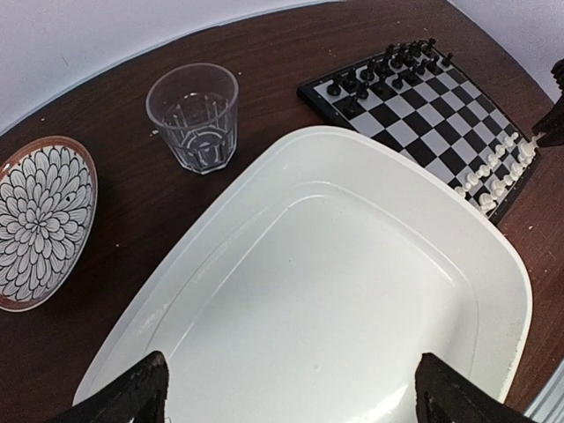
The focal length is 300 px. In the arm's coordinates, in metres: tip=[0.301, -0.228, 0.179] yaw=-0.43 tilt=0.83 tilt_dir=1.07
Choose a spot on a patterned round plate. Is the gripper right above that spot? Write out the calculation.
Patterned round plate: at (48, 180)
Where the gripper would land: (278, 353)
Offset right in the image ≈ -0.289 m
Offset up in the image ≈ 0.165 m
Image right, in the arm's axes = (cos(yaw), sin(yaw)) = (cos(-0.43), sin(-0.43)) = (0.909, -0.417)
Image up, in the arm's axes = (-sin(yaw), cos(yaw)) = (0.417, 0.909)
Move = offset right · image right + offset up · image up = -0.289 · (0.909, -0.417) + 0.165 · (0.417, 0.909) = (-0.194, 0.270) m
New position = tip + move = (0.301, -0.228) + (-0.194, 0.270) = (0.107, 0.042) m
Distance to move = √((-0.194)² + 0.270²) = 0.332 m
Lined up (within 0.02 m)? 0.332 ≥ 0.02, so no
